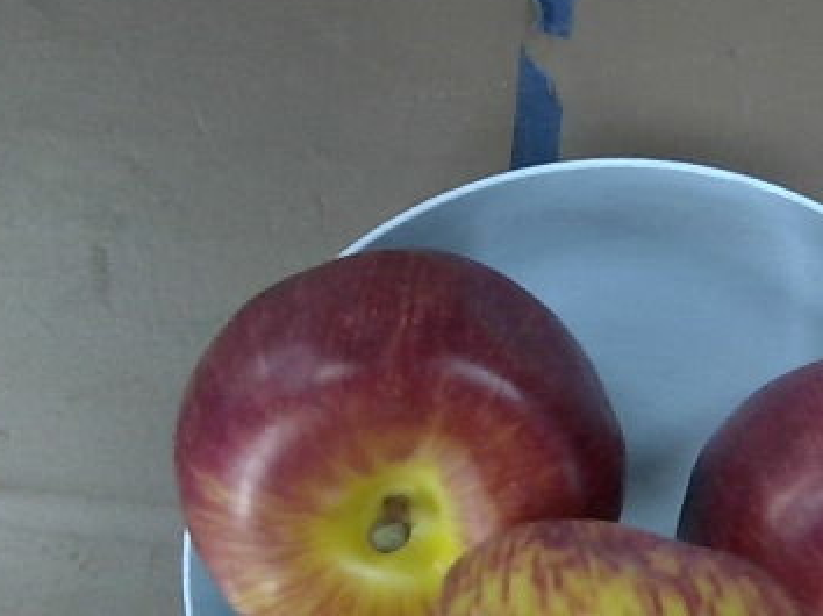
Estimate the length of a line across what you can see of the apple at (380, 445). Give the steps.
Actual span ≈ 7.1 cm
Edge pixels: (207, 569), (558, 320)
Span in pixels = √((558 − 207)² + (569 − 320)²) = 430 px
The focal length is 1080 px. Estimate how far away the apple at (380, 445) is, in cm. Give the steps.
Distance = focal length × actual span / span in pixels = 1080 × 7.1 / 430 = 17.8 cm
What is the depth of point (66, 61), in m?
0.227
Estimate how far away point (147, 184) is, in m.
0.232
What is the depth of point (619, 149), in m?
0.228
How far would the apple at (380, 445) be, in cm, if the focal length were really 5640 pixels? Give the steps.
Distance = focal length × actual span / span in pixels = 5640 × 7.1 / 430 = 93.1 cm
